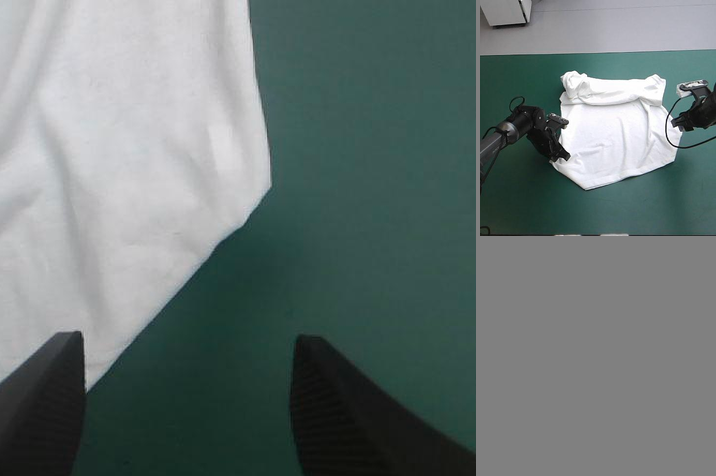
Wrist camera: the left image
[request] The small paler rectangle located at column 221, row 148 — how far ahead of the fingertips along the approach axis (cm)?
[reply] ~12.6 cm
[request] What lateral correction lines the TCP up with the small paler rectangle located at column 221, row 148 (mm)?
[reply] 15 mm to the right
